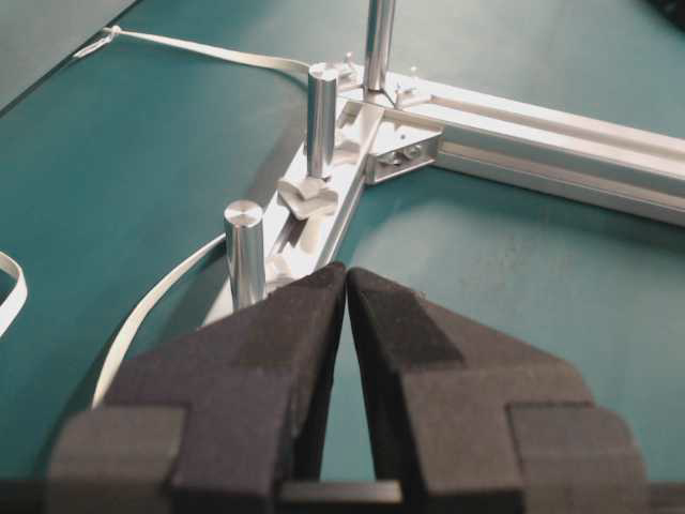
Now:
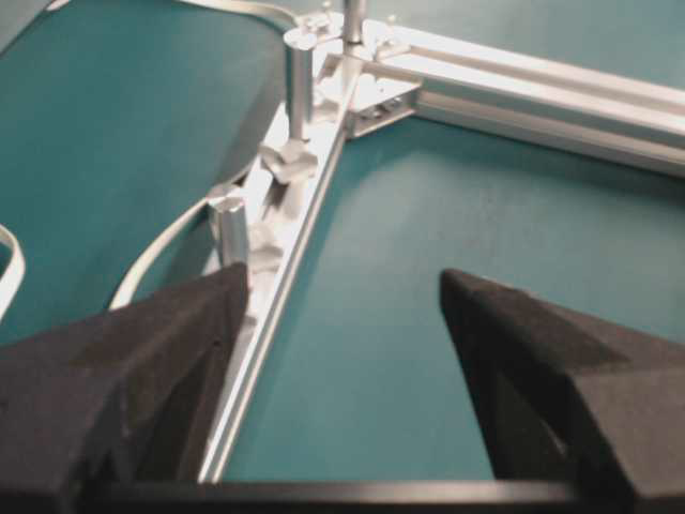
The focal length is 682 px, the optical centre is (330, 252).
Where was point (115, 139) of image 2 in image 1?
[129, 179]
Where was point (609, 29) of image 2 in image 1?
[626, 93]
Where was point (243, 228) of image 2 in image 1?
[259, 249]
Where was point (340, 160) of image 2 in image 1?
[359, 203]
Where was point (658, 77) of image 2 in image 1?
[677, 138]
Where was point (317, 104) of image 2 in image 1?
[338, 145]
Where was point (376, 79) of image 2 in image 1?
[396, 127]
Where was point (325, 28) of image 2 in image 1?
[347, 76]
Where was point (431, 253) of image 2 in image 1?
[452, 299]
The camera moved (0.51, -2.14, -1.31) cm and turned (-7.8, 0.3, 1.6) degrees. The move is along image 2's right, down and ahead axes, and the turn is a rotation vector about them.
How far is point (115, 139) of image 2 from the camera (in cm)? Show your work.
Match in image 1: (129, 179)
Lens distortion: small
With the camera's turn undone = (129, 179) rotated by (7.8, -0.3, -1.6) degrees = (117, 89)
Parallax in y = 89 - 139 = -50 px
Pixels from centre = 89 - 252 = -163 px
Depth = (focal length · move down - pixels from centre · move ahead) / parallax = (682 · (-2.14) - (-163) · (-1.31)) / (-50) = (-1459.48 - 213.53) / (-50) = -1673.01 / (-50) = 33.5 cm
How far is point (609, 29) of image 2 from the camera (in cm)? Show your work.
Match in image 1: (626, 93)
Lens distortion: small
With the camera's turn undone = (626, 93) rotated by (7.8, -0.3, -1.6) degrees = (628, -17)
Parallax in y = -17 - 29 = -46 px
Pixels from centre = -17 - 252 = -269 px
Depth = (focal length · move down - pixels from centre · move ahead) / parallax = (682 · (-2.14) - (-269) · (-1.31)) / (-46) = (-1459.48 - 352.39) / (-46) = -1811.87 / (-46) = 39.4 cm
